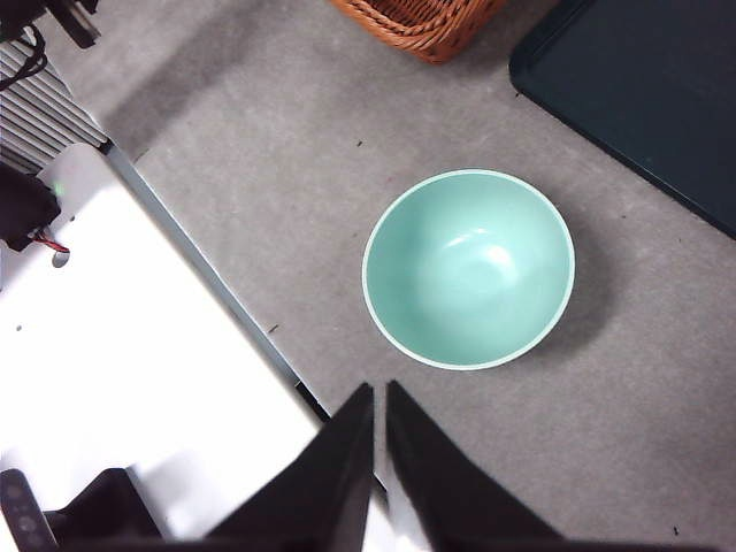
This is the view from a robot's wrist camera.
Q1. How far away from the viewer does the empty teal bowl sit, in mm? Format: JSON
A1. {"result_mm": 347}

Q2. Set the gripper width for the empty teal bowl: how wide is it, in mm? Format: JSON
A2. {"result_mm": 118}

